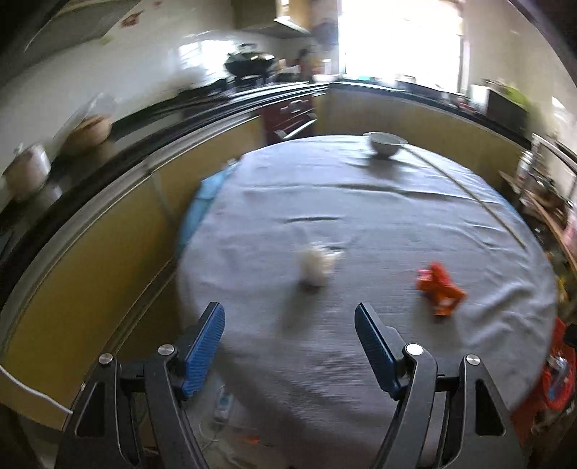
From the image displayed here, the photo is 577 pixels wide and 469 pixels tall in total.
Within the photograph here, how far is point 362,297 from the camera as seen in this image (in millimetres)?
257

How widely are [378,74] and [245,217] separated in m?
2.025

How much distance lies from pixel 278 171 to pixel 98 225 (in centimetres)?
39.9

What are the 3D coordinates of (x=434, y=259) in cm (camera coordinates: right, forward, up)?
(22.8, 29.1, -1.7)

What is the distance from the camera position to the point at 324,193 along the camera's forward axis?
0.426m

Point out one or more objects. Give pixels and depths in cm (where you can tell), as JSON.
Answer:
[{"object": "dark counter", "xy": [144, 119]}, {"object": "crumpled white tissue", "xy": [317, 266], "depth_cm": 25.4}, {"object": "crumpled orange wrapper", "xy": [440, 289], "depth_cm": 23.0}]

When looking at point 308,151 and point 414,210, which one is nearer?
point 414,210

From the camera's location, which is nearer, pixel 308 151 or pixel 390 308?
pixel 390 308

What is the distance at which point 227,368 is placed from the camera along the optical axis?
0.201 meters

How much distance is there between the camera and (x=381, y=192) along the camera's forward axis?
1.400 feet

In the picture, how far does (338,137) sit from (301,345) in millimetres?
709

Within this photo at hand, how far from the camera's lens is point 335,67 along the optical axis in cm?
143.7

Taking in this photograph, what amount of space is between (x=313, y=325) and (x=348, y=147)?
575 mm

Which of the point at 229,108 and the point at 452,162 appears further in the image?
the point at 452,162

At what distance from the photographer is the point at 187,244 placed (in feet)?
1.085

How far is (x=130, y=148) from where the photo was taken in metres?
0.268

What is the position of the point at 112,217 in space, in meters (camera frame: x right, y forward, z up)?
(-0.288, 0.278, 0.051)

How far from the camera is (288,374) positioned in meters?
0.195
